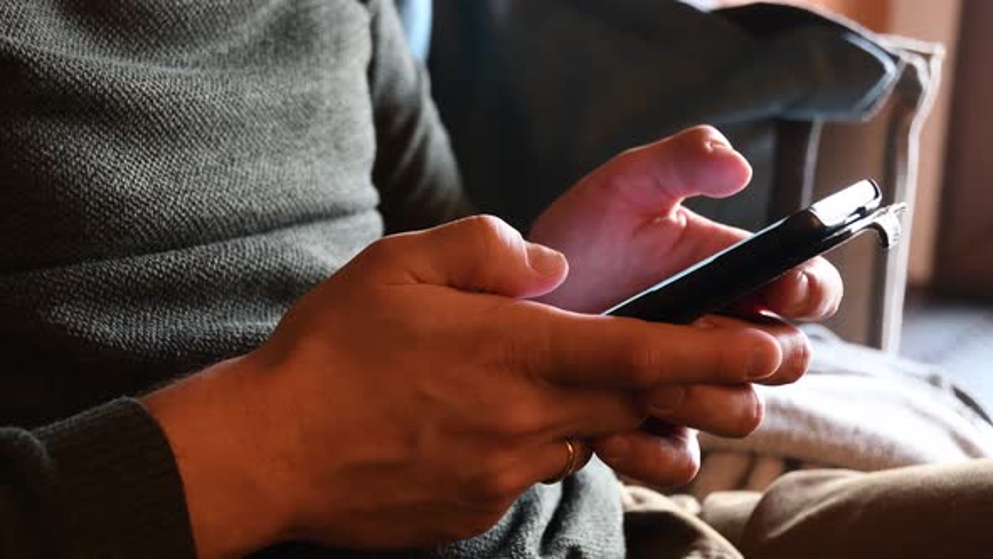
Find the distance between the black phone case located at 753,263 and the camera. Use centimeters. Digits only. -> 58
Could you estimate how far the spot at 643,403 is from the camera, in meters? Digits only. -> 0.60
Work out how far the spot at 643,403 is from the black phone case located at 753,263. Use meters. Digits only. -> 0.06
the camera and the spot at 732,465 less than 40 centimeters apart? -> No
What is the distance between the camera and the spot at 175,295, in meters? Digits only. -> 0.69
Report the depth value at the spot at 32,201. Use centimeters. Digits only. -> 66
